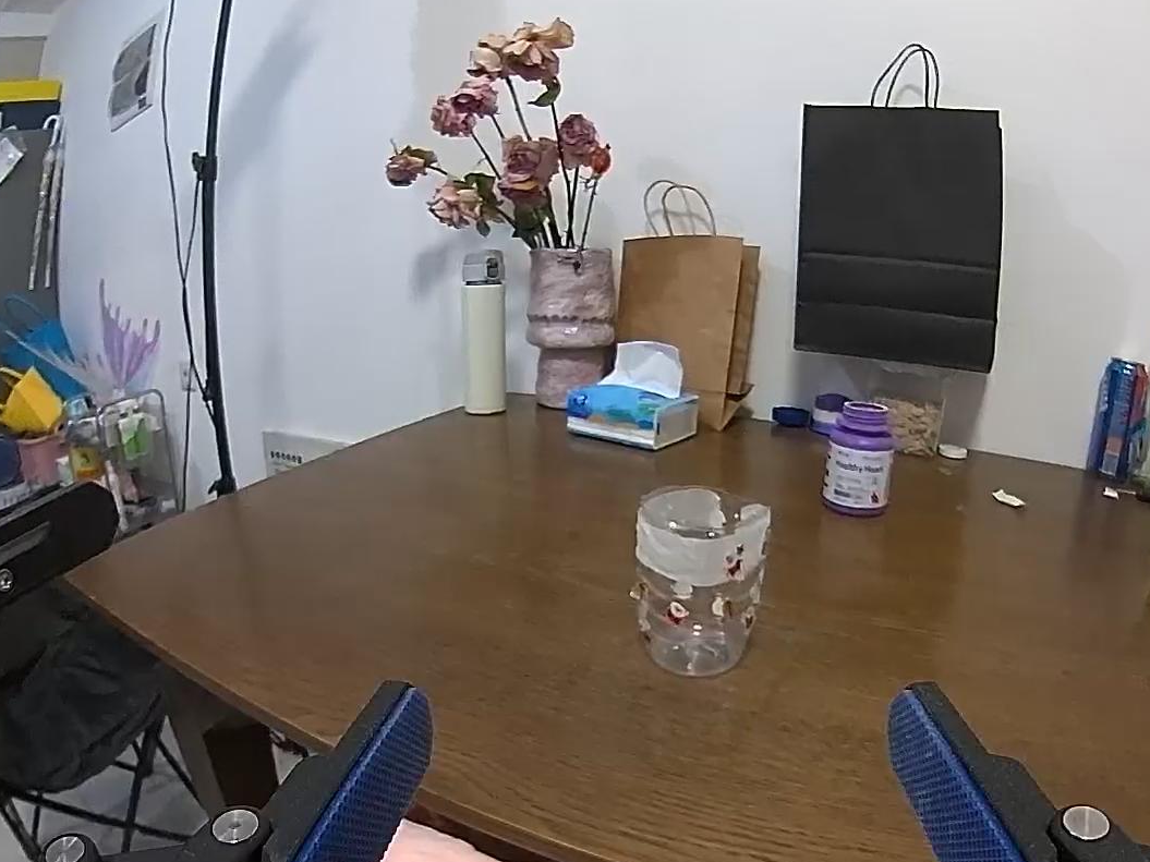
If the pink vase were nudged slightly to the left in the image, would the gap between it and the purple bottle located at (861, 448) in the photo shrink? no
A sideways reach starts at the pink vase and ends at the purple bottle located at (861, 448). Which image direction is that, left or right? right
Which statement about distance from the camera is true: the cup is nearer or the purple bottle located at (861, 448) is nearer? the cup is nearer
